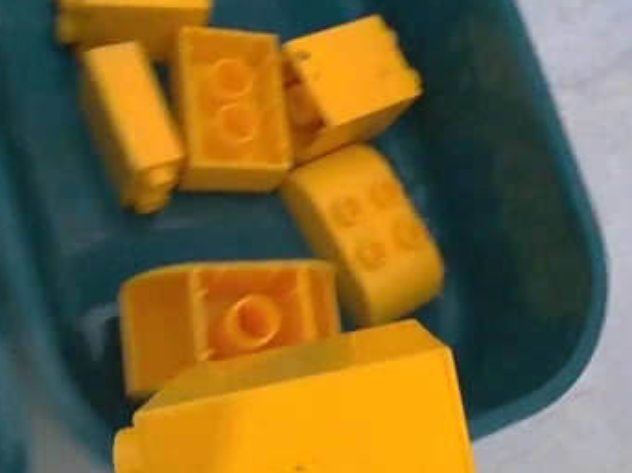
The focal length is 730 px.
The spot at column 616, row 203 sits 31.7 centimetres from the camera.
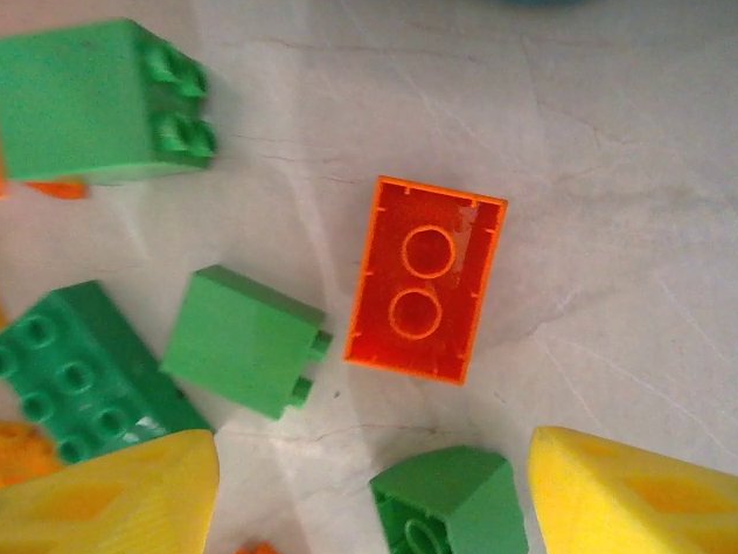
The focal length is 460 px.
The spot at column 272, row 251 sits 13.8 centimetres from the camera.
